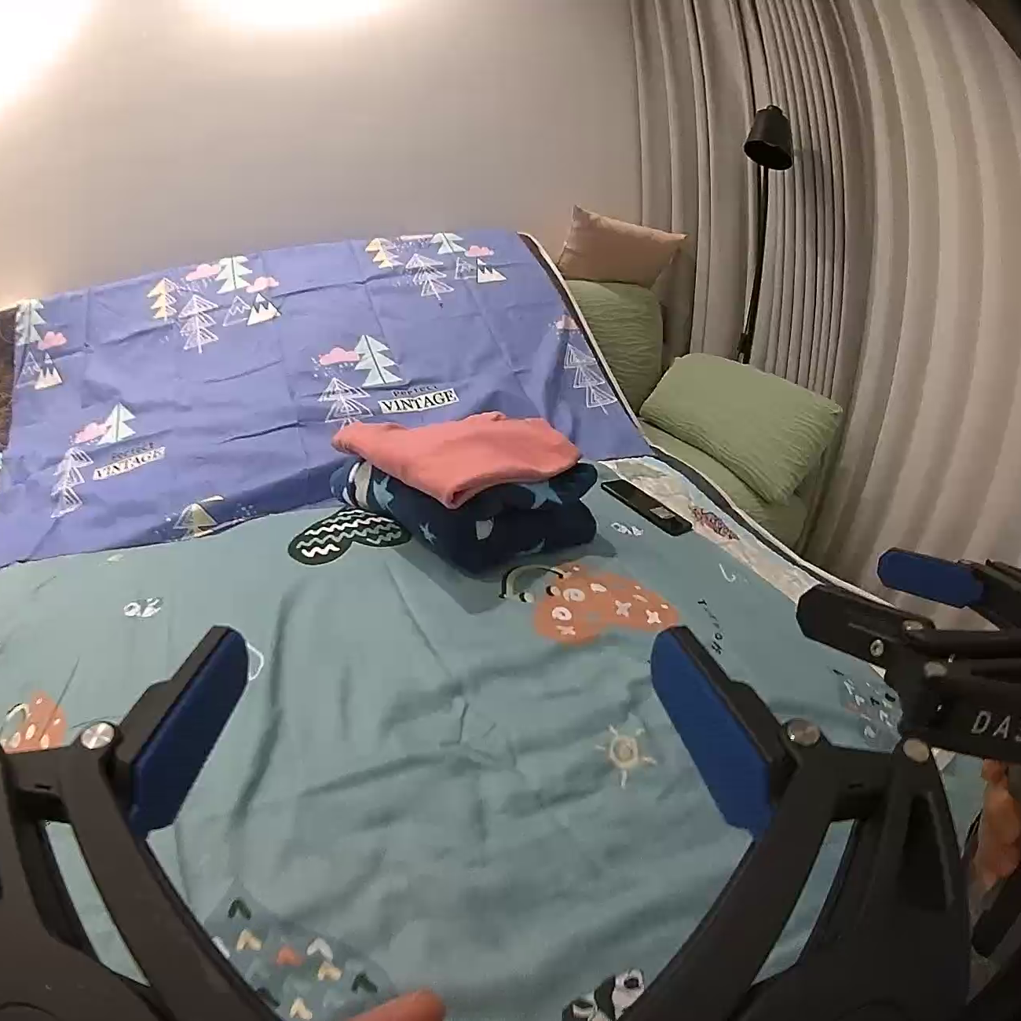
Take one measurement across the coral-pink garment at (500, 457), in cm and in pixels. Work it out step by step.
Actual size ≈ 21.1 cm
Opposite edges: (377, 467), (578, 451)
Size in pixels = √((578 - 377)² + (467 - 451)²) = 202 px
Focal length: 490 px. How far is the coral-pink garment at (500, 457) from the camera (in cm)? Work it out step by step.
Distance from the camera = focal length × actual size / size in pixels = 490 × 21.1 / 202 = 51.2 cm
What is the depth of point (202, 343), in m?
0.99
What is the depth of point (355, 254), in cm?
115.1
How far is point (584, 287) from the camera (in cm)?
125.4
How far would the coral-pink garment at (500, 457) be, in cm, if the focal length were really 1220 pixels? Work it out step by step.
Distance from the camera = focal length × actual size / size in pixels = 1220 × 21.1 / 202 = 127.4 cm
